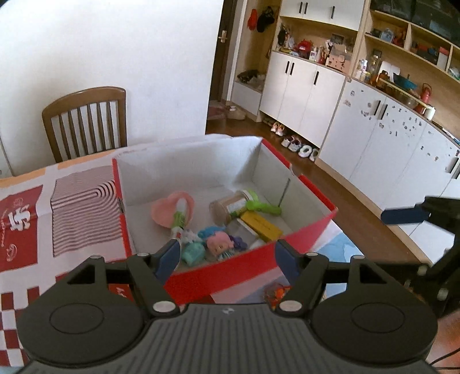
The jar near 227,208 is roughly 4 cm across.
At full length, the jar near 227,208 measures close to 8 cm.
